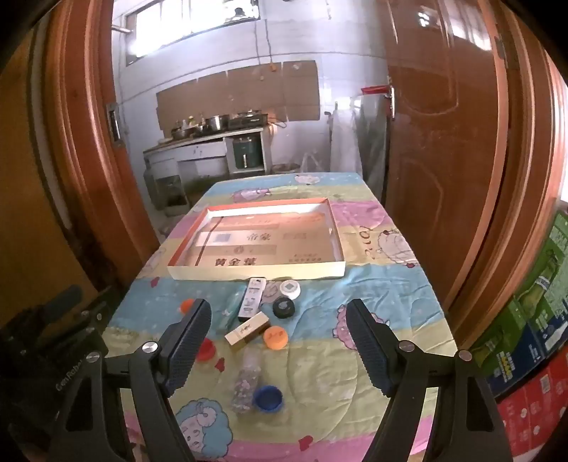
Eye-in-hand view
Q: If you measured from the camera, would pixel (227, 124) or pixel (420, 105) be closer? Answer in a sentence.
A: The nearer one is pixel (420, 105).
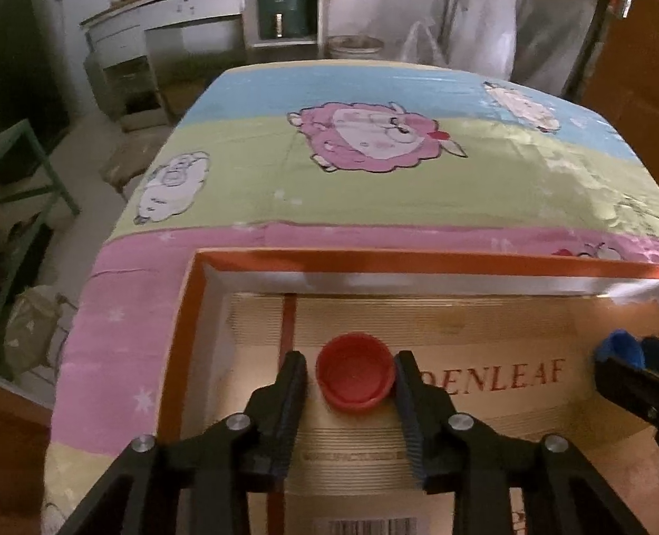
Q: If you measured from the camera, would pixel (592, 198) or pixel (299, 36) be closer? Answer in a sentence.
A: The nearer one is pixel (592, 198).
